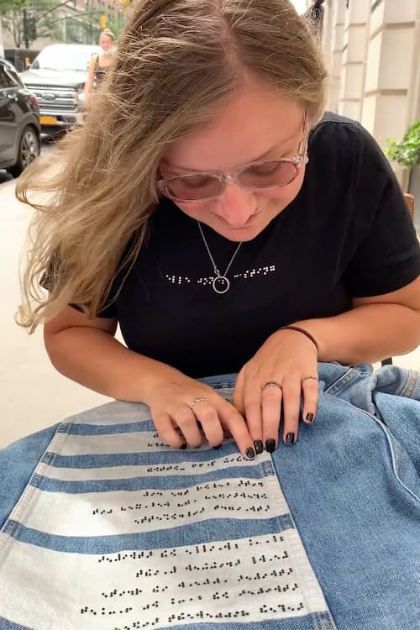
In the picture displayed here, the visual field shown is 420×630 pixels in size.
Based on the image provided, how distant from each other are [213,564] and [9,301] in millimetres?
2578

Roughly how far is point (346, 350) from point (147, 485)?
1.30 feet

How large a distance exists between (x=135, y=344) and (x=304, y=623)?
0.58 meters

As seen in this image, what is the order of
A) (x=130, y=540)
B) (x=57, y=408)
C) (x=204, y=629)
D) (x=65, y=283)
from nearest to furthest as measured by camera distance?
(x=204, y=629)
(x=130, y=540)
(x=65, y=283)
(x=57, y=408)

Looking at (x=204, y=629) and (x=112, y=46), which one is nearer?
(x=204, y=629)

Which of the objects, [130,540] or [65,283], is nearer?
[130,540]

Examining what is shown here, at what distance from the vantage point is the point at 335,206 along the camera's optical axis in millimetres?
943

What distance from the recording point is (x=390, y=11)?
386 cm

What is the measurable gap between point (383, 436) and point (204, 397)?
0.75 ft

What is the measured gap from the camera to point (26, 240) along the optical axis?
1.02 meters

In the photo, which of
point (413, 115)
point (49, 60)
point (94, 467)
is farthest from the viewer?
point (49, 60)

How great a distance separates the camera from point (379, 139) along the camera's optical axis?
4.08 meters

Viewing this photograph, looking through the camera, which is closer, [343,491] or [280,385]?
[343,491]

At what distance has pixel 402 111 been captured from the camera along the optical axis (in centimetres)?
399

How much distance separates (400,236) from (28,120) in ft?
19.5

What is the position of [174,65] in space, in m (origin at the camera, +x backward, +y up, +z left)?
(-0.69, 0.28, 0.04)

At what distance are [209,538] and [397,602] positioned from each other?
0.18 m

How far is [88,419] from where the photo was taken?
829 millimetres

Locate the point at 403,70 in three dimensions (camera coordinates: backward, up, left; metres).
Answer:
(-3.94, 1.58, -1.25)

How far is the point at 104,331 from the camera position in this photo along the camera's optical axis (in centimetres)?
104

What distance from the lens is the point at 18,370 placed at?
2.28 metres

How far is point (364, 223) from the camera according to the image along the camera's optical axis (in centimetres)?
94

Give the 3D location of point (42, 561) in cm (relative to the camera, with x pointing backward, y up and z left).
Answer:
(-59, -24, 16)
